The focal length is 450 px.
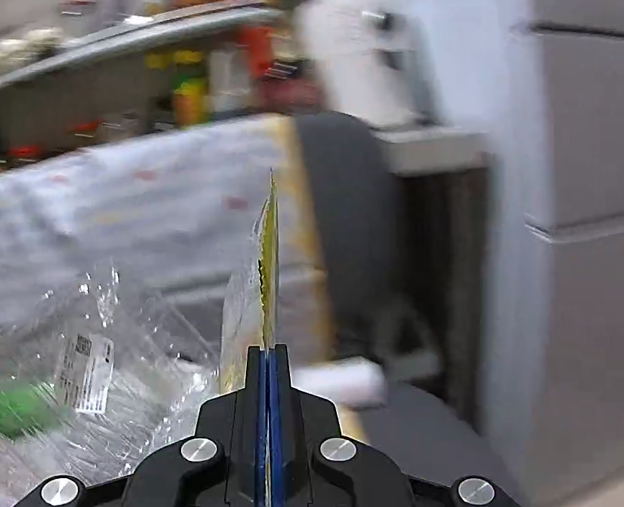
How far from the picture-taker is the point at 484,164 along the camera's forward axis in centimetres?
64.9

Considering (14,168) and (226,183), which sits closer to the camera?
(226,183)

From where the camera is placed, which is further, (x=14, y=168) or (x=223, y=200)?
(x=14, y=168)

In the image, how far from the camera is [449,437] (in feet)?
1.37

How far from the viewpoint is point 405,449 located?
41.5 cm

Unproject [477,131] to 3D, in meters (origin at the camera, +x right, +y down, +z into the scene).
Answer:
(0.257, -0.184, 0.634)

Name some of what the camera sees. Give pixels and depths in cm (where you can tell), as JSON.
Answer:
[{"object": "tall white fridge", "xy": [613, 106], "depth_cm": 49.3}, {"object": "yellow-edged clear snack wrapper", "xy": [268, 257]}, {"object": "white block", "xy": [346, 380], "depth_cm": 52.0}, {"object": "clear container", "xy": [86, 358]}]

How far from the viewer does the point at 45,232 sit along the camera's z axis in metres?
0.53

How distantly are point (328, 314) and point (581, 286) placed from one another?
14.66 inches

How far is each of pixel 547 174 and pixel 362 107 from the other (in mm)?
375

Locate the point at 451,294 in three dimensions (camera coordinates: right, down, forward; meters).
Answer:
(0.243, 0.071, 0.745)

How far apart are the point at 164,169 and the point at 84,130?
52.8 centimetres

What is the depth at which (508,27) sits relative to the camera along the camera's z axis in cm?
50.3

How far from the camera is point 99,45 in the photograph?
2.620 feet

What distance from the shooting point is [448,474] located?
369mm

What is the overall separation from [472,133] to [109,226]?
53.3 centimetres

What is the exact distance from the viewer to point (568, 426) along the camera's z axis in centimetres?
64.7

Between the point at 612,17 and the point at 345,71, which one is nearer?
the point at 612,17
